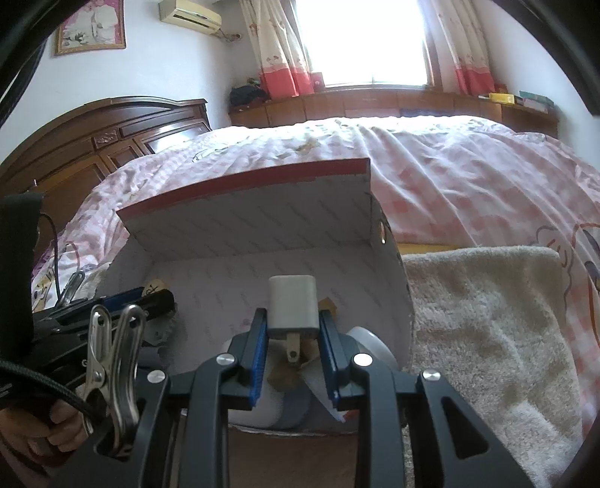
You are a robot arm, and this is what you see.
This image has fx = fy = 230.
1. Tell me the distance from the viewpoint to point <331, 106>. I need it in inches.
71.6 inches
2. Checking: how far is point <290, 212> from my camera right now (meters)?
0.194 meters
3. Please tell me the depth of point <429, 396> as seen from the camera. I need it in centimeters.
5.4 centimeters
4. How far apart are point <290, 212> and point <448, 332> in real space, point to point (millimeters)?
160 millimeters
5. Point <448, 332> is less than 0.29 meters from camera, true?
Yes
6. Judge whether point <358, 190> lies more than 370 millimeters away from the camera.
No
